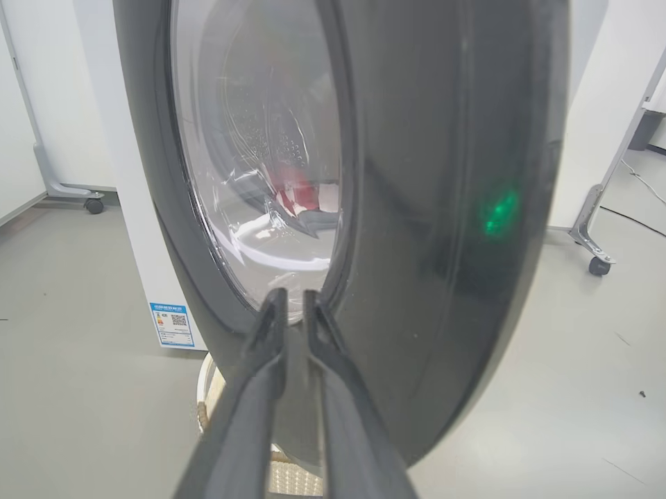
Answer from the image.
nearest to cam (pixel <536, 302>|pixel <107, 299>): Pixel <107, 299>.
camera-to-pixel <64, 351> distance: 604 mm.
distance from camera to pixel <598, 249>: 1089 mm.
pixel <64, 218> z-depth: 1068 mm.
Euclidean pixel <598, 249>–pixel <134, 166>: 1267 mm.
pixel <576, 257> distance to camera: 1163 mm.
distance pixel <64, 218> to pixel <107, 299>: 545 mm.
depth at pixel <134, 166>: 431 mm.
